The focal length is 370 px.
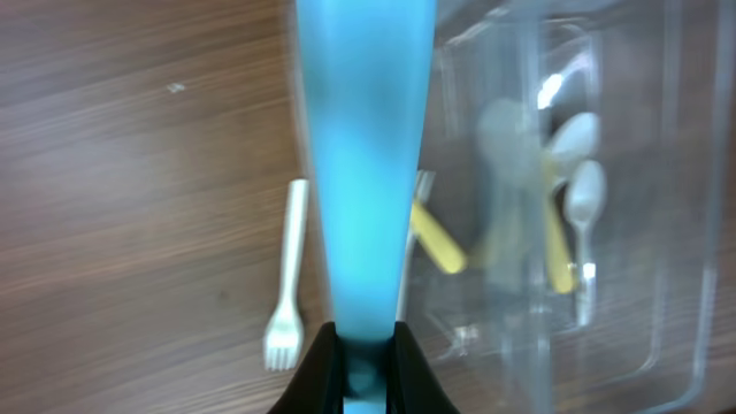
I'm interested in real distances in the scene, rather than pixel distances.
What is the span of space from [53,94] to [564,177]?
40.2cm

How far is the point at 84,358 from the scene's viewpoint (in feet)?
0.968

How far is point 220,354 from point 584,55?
401 millimetres

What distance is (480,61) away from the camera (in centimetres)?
30.1

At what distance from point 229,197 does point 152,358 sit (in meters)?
0.150

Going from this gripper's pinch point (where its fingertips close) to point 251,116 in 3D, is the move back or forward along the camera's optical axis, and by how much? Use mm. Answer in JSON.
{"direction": "forward", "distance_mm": 187}

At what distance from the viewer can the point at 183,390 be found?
1.030ft

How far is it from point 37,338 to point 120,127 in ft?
0.585

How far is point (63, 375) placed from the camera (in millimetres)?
295

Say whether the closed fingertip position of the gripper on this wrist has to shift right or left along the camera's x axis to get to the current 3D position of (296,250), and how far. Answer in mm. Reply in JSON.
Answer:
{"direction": "left", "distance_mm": 58}

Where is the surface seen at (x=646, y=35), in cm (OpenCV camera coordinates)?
(24.4, -15.2, 32.3)

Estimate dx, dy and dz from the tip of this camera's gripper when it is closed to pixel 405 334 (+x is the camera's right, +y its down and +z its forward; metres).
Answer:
(0.009, -0.005, -0.011)

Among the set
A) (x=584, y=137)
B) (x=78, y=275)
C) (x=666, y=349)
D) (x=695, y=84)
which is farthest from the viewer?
(x=666, y=349)

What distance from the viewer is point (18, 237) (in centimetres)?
27.1

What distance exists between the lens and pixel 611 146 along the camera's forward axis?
338 millimetres

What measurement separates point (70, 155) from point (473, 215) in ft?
1.037

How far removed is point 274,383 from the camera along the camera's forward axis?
0.327m

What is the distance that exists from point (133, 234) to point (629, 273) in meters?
0.450

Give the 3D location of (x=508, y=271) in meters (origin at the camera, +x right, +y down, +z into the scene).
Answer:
(0.130, 0.059, 0.344)

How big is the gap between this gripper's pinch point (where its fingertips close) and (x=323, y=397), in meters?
0.036

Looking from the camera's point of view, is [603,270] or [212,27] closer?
[212,27]

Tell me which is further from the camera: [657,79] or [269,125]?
[657,79]

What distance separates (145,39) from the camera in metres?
0.261

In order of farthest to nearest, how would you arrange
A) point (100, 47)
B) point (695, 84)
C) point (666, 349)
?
point (666, 349), point (695, 84), point (100, 47)

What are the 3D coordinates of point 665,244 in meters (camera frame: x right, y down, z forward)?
(0.297, 0.036, 0.369)

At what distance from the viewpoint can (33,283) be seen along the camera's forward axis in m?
0.279

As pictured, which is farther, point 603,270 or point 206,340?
point 603,270
